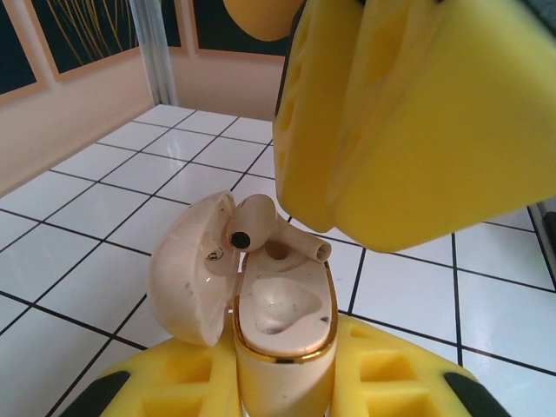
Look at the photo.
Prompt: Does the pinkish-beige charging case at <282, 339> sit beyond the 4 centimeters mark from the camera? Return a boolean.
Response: true

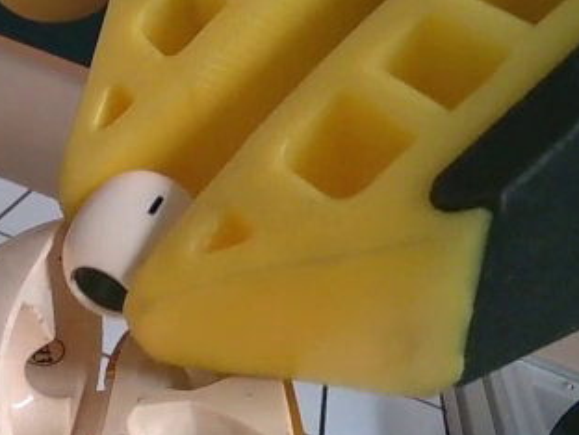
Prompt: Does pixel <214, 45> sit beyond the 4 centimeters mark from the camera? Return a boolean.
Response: true

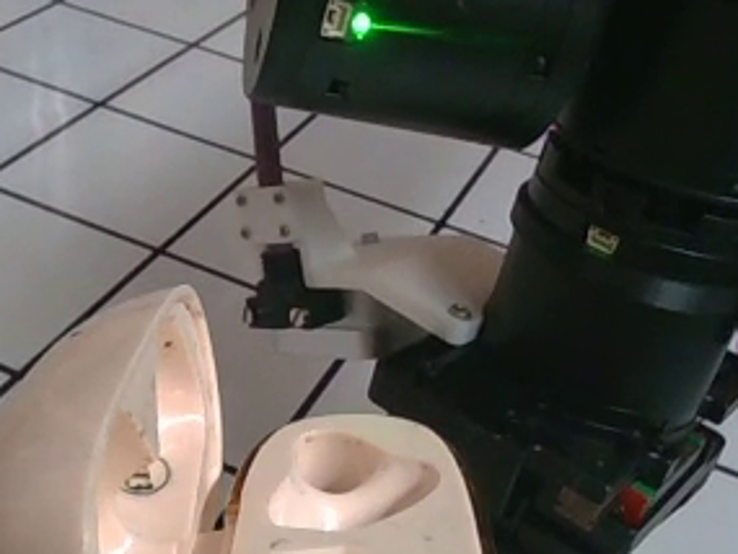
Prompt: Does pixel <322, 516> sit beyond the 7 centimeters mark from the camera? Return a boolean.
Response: true

